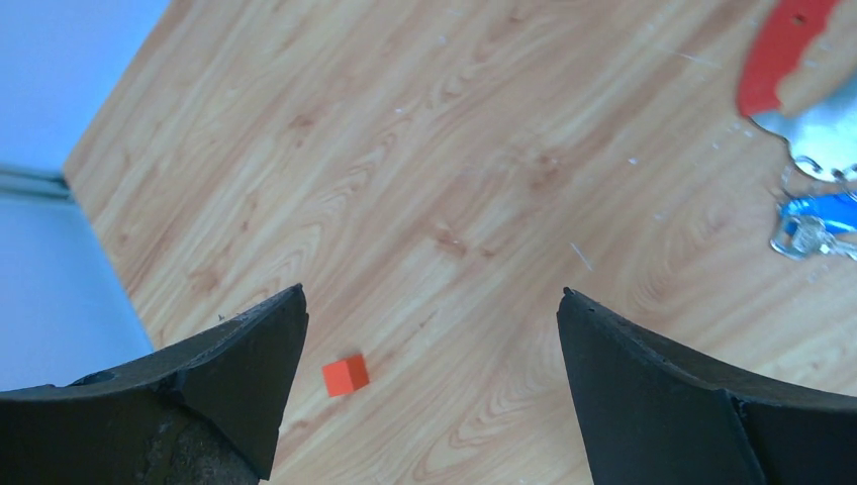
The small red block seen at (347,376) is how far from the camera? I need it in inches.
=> 13.4 inches
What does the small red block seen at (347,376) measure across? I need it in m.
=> 0.033 metres
